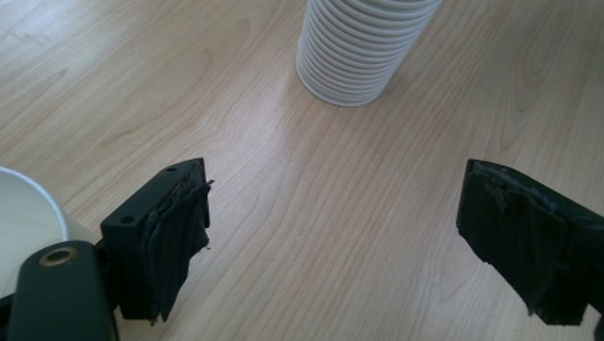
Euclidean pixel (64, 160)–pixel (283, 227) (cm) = 13.5
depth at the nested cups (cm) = 17.9
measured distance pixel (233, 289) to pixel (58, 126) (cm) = 14.5
